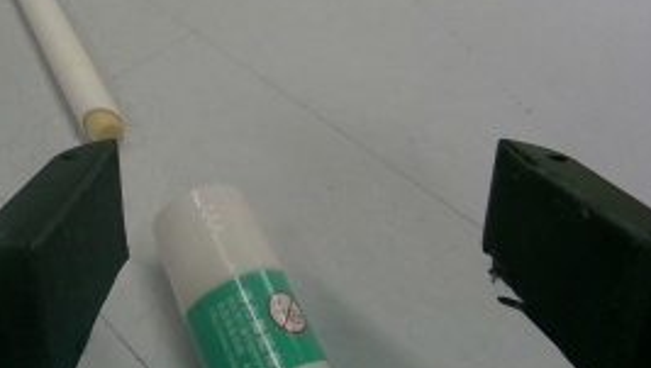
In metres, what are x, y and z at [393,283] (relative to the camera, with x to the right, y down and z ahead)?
(0.018, 0.027, 0.149)

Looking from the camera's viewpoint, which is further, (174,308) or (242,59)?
(242,59)

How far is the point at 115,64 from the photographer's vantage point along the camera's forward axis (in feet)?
0.599

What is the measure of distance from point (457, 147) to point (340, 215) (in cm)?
5.0

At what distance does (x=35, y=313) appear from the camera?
0.208 feet

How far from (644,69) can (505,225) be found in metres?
0.161

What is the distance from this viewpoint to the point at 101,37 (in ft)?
0.621

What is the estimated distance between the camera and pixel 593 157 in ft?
0.617

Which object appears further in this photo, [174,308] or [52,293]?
[174,308]

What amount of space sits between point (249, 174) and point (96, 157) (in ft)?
0.262

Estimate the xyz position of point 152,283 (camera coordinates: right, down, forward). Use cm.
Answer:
(-4.6, 2.7, 13.8)

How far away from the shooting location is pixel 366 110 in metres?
0.186

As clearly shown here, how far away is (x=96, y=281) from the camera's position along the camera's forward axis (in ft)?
0.269

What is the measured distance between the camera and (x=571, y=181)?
8.5 cm

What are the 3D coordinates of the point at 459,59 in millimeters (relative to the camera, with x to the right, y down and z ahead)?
(51, -48, 208)

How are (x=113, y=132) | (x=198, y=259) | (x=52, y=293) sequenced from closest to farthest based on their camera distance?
1. (x=52, y=293)
2. (x=198, y=259)
3. (x=113, y=132)

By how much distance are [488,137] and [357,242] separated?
0.210 ft

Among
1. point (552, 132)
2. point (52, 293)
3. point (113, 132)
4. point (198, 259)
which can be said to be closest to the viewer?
point (52, 293)

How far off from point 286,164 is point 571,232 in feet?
0.323

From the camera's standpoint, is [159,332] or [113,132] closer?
[159,332]

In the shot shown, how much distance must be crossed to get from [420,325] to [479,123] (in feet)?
0.258

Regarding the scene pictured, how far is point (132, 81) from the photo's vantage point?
17.8cm

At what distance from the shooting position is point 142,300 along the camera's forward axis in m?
0.135
